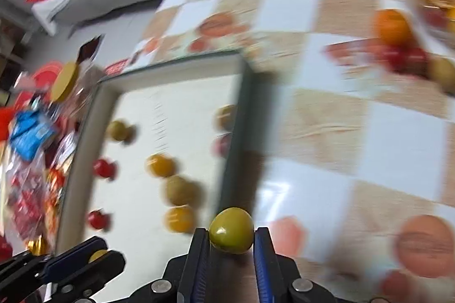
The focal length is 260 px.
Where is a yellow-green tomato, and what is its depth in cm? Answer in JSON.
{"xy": [232, 234], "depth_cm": 11.6}
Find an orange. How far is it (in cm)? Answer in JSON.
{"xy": [392, 29], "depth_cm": 15.2}
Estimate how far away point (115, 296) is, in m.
0.233
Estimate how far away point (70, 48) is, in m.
1.990
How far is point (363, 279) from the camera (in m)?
0.147
